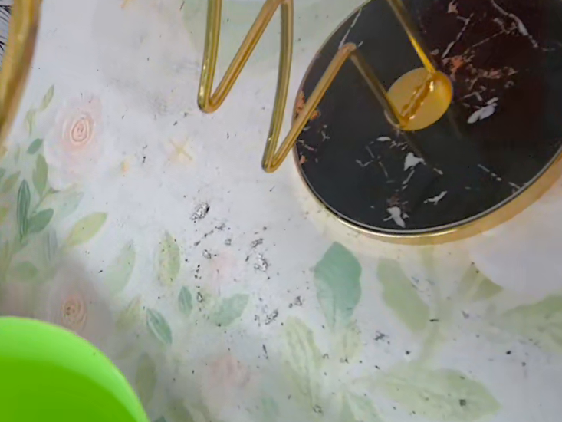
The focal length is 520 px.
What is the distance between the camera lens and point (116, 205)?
46.1cm

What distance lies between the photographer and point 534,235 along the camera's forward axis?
12.79 inches

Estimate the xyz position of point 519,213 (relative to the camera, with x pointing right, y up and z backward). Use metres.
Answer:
(0.119, -0.003, -0.329)

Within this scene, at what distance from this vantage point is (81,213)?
1.573 feet

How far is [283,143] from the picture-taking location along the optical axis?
0.36 metres

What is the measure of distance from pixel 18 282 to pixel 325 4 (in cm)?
38.0

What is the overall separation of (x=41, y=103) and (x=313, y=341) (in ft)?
1.31

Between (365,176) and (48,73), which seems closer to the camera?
(365,176)

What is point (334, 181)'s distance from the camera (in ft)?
1.17

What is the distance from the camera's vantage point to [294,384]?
354mm

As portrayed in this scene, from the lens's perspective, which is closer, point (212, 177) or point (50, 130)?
point (212, 177)

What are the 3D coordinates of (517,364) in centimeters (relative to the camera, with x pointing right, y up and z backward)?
(11.5, -7.6, -31.1)

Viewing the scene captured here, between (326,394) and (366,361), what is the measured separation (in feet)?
0.10

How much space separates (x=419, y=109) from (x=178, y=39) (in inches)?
9.14

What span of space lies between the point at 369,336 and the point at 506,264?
0.261 ft

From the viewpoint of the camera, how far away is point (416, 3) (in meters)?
0.36

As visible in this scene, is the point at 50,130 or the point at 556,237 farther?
the point at 50,130

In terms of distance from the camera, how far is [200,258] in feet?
1.34

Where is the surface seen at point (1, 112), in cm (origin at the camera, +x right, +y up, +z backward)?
(-3.8, 1.3, -6.5)

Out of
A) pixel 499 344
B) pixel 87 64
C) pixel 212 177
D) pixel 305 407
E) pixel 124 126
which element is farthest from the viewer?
pixel 87 64

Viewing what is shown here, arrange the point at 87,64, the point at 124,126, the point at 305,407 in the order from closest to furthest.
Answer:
the point at 305,407 < the point at 124,126 < the point at 87,64

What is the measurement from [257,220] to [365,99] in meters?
0.10

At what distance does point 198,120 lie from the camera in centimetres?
44.2
